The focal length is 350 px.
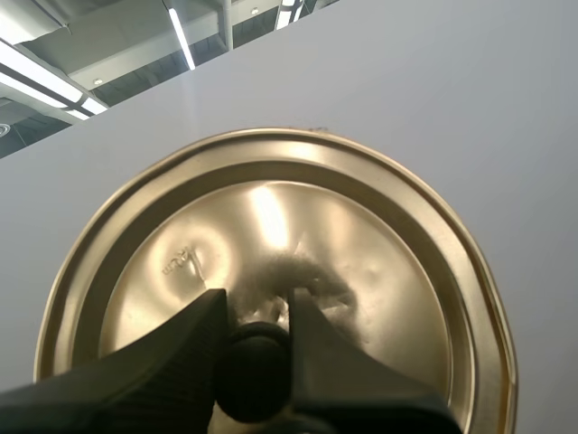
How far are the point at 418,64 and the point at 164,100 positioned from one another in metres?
0.20

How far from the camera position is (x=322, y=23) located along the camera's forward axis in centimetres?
28.9

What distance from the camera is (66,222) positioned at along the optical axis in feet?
0.80

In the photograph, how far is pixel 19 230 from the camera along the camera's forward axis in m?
0.24

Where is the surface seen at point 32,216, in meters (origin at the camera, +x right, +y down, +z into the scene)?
(-0.185, 0.000, 0.243)

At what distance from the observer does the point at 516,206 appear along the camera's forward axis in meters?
0.26

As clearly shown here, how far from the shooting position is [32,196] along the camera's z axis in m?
0.25

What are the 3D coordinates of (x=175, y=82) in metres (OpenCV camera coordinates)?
(-0.092, -0.103, 0.269)

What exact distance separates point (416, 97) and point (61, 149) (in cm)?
27.2

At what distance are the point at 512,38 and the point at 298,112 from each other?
0.20m

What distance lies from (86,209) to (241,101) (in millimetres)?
137

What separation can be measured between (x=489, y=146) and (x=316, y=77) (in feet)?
0.48

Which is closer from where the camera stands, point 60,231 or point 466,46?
point 60,231

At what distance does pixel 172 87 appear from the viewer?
268 mm

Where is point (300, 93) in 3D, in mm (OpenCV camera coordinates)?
(4, -96, 274)

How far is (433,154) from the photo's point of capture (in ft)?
0.88

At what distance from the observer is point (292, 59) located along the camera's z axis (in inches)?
11.03

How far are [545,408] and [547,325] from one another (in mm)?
53

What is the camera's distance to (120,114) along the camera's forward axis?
10.28 inches
